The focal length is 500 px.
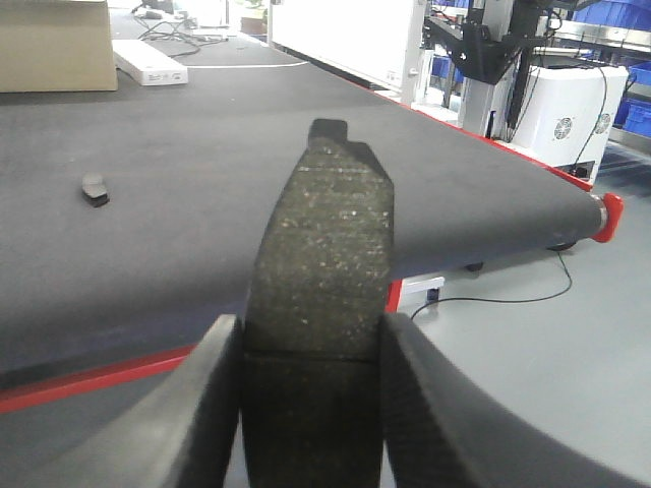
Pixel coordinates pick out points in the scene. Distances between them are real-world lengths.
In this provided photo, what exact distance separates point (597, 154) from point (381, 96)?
3.943 ft

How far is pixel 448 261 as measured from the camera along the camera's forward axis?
81.2cm

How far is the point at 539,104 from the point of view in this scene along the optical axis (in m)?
1.952

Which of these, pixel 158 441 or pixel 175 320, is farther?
pixel 175 320

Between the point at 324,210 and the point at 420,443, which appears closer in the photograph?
the point at 420,443

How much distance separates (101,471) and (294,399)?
2.04 inches

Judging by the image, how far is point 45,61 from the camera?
132.0cm

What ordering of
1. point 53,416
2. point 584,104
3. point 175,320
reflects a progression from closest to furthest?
1. point 175,320
2. point 53,416
3. point 584,104

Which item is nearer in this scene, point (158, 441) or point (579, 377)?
point (158, 441)

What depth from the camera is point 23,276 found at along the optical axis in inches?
24.35

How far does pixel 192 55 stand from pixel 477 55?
1.111 m

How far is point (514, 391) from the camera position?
5.391 feet

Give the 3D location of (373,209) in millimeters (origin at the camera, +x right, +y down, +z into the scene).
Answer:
(15, -3, 128)

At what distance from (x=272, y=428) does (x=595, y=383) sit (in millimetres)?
1930

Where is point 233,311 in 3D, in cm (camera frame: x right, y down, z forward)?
(-10.4, 11.5, 64.7)

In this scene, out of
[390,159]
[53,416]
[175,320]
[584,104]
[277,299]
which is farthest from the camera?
[584,104]

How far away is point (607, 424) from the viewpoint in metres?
1.549

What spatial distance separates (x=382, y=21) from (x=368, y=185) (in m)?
1.584

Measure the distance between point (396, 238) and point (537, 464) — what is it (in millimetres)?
639

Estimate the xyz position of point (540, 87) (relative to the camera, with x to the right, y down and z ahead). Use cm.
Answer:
(87.3, -52.0, 194.5)

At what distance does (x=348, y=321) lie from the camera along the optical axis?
113 mm

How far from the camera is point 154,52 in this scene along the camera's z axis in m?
1.723

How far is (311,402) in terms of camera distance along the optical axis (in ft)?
0.363
